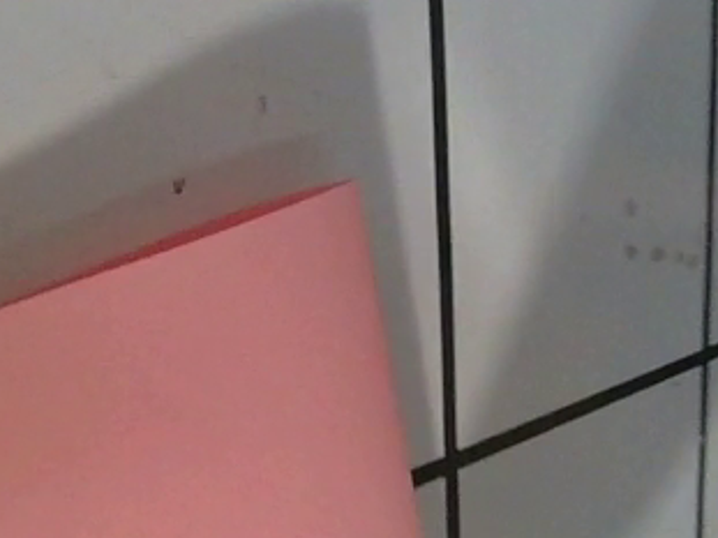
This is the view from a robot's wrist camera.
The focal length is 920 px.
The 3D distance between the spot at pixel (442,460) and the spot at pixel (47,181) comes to 9 cm.
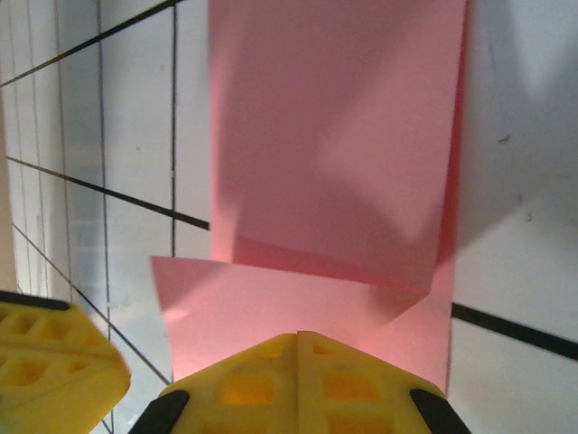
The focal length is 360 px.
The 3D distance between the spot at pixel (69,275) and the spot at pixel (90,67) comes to 19 cm.
